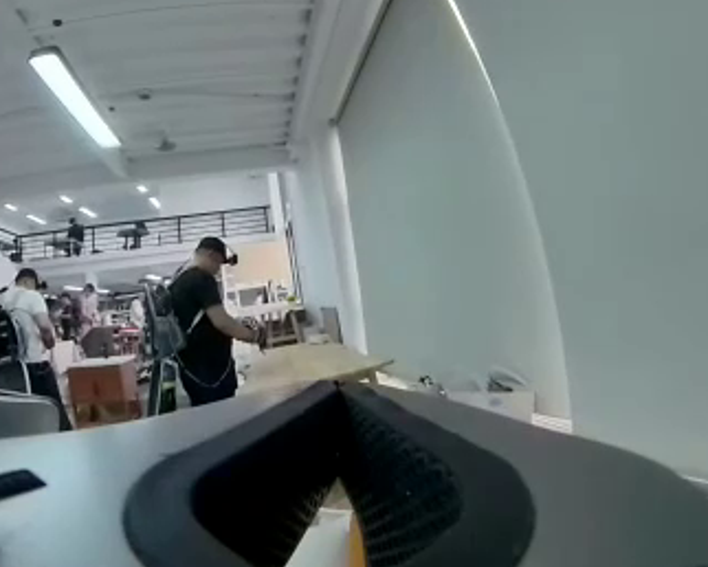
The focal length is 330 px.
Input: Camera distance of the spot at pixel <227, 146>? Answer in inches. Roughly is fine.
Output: around 127 in
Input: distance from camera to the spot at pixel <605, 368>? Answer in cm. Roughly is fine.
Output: around 80 cm
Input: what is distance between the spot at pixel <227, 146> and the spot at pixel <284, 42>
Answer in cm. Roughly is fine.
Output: around 162 cm
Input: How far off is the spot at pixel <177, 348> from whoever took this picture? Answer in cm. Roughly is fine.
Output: around 157 cm
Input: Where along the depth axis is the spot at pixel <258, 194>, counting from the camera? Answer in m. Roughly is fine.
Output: around 4.08 m
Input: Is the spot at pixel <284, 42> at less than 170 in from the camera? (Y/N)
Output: Y
